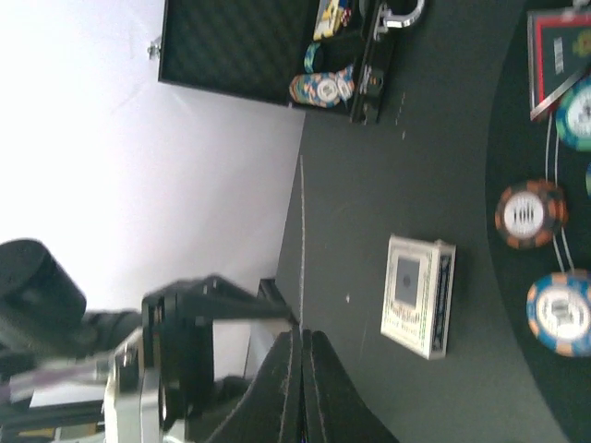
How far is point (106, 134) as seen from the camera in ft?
1.88

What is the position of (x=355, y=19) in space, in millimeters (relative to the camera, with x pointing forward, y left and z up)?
(437, -78, 247)

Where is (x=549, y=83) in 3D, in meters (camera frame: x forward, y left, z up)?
(0.220, -0.159, 0.086)

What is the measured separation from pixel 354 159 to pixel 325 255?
0.14 meters

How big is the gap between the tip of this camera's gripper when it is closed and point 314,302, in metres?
0.44

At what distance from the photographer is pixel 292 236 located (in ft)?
2.05

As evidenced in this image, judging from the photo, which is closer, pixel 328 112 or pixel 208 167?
pixel 328 112

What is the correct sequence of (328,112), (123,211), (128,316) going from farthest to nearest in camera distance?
(123,211)
(328,112)
(128,316)

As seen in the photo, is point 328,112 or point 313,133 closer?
point 328,112

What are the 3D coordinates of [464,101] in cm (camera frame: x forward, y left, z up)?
(29.0, -14.0, 9.8)

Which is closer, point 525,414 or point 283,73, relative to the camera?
point 525,414

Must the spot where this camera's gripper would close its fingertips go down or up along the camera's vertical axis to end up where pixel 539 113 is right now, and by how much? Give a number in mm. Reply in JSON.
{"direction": "up", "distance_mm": 102}

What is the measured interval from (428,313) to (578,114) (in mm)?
168

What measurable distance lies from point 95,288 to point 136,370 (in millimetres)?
531

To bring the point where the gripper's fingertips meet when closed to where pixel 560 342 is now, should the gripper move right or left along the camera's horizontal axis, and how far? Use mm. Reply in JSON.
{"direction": "right", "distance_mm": 143}

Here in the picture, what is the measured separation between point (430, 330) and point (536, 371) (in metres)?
0.08

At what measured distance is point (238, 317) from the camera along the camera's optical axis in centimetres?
25.4

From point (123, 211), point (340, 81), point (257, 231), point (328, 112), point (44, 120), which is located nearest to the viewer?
point (340, 81)

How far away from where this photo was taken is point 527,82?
0.782 feet

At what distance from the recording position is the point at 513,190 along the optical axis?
233mm

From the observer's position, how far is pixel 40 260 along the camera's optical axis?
0.24 metres

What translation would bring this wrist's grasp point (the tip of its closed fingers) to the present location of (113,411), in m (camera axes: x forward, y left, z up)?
(0.093, 0.097, -0.066)

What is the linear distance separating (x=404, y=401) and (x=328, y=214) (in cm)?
25.2

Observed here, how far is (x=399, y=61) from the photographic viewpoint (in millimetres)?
374

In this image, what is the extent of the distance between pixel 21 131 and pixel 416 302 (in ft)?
1.96

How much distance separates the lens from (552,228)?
20.9 cm

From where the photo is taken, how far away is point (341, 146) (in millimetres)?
482
